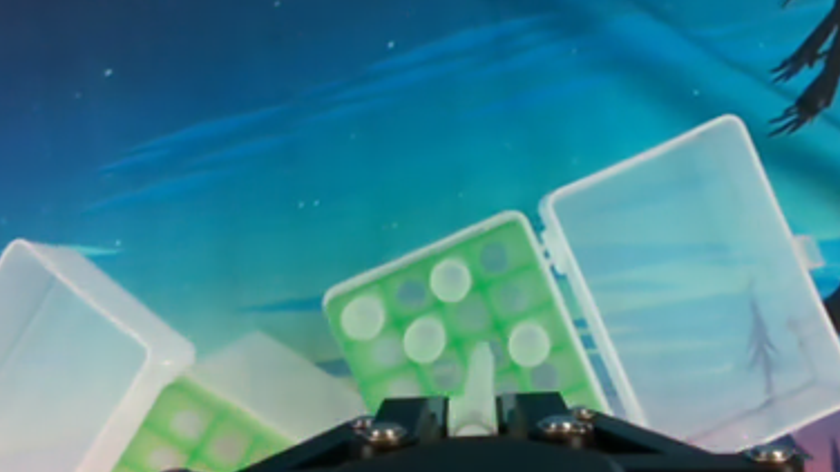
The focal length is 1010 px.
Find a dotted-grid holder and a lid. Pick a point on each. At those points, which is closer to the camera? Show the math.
Dotted-grid holder: at (465, 296), depth ≈ 38.6 cm
Lid: at (669, 240), depth ≈ 52.3 cm
Comparison: 38.6 < 52.3
Closer to the camera: dotted-grid holder
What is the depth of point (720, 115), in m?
0.52
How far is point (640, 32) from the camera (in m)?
0.52
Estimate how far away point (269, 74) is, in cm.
52.7
